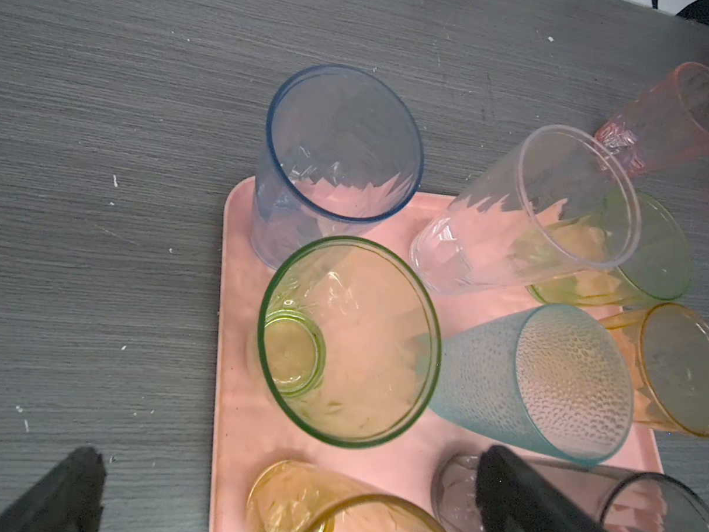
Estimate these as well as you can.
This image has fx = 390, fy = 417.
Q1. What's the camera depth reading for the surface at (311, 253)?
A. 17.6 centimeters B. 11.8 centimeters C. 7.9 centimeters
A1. A. 17.6 centimeters

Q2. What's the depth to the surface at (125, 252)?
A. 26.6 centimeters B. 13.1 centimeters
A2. A. 26.6 centimeters

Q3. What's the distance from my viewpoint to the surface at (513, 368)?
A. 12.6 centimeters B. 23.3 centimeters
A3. B. 23.3 centimeters

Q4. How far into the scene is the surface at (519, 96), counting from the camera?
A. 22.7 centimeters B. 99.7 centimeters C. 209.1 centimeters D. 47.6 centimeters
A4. D. 47.6 centimeters

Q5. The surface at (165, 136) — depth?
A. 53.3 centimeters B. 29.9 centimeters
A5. B. 29.9 centimeters

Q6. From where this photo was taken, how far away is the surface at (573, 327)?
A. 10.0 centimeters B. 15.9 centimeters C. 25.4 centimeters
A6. C. 25.4 centimeters

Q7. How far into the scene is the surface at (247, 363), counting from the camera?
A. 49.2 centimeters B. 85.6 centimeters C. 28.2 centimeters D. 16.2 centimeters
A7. C. 28.2 centimeters

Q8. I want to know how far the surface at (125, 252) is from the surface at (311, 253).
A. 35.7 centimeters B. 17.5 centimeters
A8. B. 17.5 centimeters

